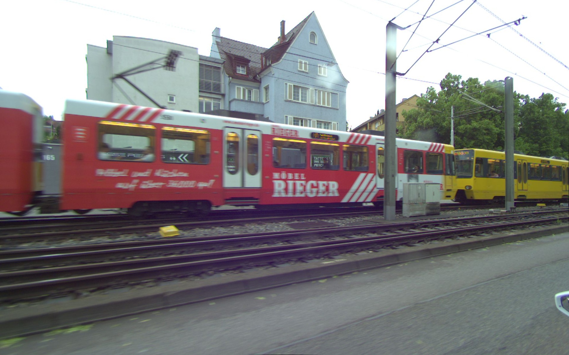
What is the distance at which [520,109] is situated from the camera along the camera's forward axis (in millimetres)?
51246

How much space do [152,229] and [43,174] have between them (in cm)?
308

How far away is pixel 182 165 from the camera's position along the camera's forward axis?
369 inches

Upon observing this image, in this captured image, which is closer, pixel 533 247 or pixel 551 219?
pixel 533 247

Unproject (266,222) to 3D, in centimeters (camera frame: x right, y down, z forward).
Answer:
(-62, 131, 915)

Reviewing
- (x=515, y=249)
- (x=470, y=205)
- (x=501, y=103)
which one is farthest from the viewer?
(x=470, y=205)

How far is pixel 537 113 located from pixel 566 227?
53059mm

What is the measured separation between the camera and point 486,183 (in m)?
18.3

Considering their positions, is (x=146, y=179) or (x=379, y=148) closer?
(x=146, y=179)

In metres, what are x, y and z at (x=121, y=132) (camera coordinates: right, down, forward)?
(-4.83, -1.31, 8.55)

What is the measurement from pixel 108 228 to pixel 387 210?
9.23 m

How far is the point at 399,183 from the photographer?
14.3 meters

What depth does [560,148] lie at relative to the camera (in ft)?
173

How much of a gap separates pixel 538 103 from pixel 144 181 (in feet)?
211

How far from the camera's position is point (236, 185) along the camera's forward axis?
33.6 feet

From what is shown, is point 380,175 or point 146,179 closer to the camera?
point 146,179

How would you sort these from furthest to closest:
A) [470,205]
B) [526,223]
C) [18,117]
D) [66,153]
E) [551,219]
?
[470,205], [551,219], [526,223], [18,117], [66,153]

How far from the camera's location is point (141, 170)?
8.77 meters

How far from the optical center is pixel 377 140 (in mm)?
13699

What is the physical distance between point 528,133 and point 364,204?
52.0 meters

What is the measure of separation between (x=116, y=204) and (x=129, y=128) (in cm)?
218

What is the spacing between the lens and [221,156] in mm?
12479

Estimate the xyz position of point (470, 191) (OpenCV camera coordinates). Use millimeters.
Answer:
(11500, 710, 18238)
